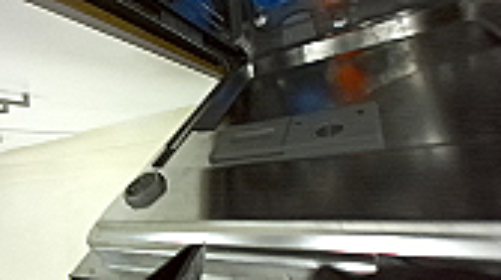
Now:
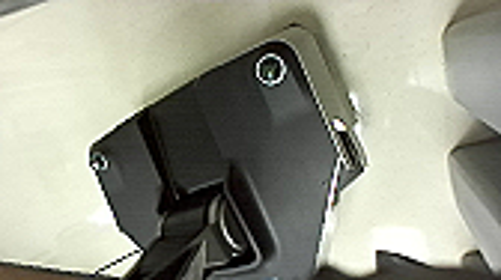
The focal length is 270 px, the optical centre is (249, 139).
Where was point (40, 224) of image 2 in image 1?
out of view
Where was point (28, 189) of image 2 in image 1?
out of view
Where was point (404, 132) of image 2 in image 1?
out of view
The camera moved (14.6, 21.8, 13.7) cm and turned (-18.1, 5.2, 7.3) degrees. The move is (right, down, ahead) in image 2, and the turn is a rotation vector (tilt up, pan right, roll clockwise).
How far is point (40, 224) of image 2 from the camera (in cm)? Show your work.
Match in image 1: out of view, so can't triangulate
Estimated depth ≈ 147.5 cm
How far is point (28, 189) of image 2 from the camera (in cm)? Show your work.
Match in image 1: out of view, so can't triangulate
Estimated depth ≈ 141.1 cm
